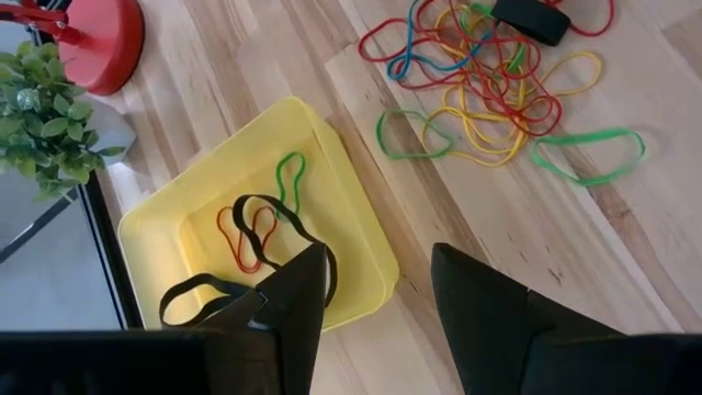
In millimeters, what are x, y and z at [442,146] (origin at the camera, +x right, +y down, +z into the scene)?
(76, -46, 305)

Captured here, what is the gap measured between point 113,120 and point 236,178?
191mm

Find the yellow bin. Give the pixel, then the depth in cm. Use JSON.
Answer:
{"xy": [165, 237], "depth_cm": 41.8}

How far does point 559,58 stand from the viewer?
0.890 ft

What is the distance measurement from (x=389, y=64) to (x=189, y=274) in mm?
322

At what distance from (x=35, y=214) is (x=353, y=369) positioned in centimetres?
263.8

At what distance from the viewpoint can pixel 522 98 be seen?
0.911 feet

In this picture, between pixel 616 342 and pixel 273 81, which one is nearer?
pixel 616 342

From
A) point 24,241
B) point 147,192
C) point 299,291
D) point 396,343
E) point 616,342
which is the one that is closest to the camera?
point 616,342

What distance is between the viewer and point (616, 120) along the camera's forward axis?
255 mm

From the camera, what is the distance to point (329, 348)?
33.9cm

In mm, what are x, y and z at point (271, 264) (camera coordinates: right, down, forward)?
(-83, 66, 360)

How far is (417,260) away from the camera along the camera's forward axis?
0.309m

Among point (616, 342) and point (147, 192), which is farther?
point (147, 192)

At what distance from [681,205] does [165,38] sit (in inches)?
21.80

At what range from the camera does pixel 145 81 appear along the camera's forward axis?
1.523ft

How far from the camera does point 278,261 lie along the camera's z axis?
365mm

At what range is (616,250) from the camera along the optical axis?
9.89 inches
